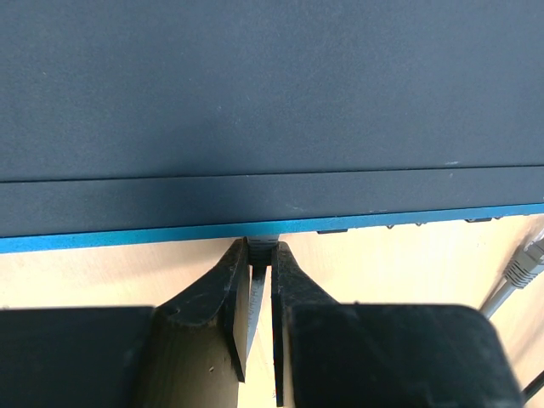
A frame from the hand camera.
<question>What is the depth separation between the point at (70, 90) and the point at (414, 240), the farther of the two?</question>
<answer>Approx. 10.5 cm.</answer>
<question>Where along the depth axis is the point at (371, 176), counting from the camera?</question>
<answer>Approx. 10.1 cm.</answer>
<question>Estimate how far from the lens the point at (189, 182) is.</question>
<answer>Approx. 8.8 cm.</answer>
